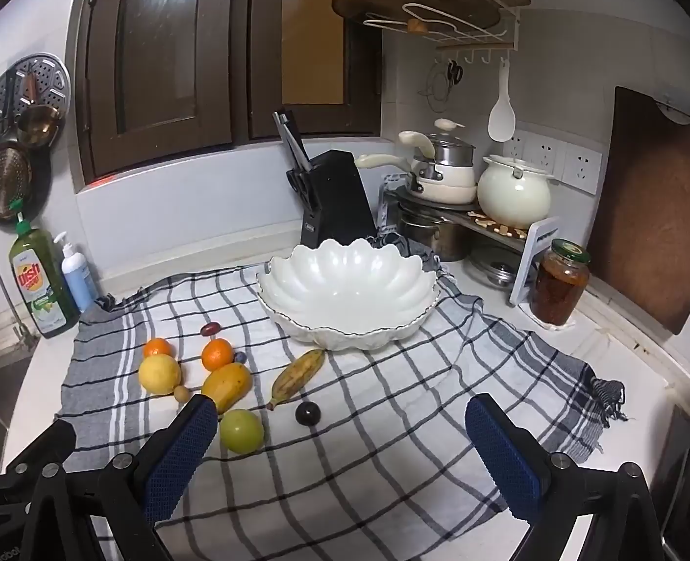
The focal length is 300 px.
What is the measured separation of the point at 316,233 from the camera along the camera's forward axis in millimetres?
639

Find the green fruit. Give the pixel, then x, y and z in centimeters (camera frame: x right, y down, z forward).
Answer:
[241, 431], at (-10.5, 15.1, 26.7)

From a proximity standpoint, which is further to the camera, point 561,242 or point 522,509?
point 561,242

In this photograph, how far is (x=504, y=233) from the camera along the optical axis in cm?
51.1

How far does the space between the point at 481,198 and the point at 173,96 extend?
2.272 ft

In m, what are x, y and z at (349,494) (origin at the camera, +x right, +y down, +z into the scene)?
(0.005, 0.207, 0.241)

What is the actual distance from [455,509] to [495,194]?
1.742 feet

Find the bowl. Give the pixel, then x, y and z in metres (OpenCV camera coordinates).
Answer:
[347,289], at (0.004, 0.016, 0.559)

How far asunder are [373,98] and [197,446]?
0.870m

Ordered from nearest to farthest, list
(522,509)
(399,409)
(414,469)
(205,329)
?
(522,509), (414,469), (399,409), (205,329)

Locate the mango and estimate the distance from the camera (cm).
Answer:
(228, 385), 32.4 cm

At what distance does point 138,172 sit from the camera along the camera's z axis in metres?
0.495

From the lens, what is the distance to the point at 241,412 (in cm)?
28.2

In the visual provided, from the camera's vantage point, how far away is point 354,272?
58.2 centimetres

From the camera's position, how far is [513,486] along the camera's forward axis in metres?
0.061

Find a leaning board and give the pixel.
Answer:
(655, 205)

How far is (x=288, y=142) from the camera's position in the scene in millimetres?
563

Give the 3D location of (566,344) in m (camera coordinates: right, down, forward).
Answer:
(0.404, 0.105, 0.433)

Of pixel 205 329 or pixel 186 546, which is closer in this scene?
pixel 186 546

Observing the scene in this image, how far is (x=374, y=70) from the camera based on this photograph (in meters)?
0.688

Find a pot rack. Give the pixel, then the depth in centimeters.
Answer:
(464, 205), 62.3 centimeters

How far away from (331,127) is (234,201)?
0.321 m

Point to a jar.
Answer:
(560, 289)
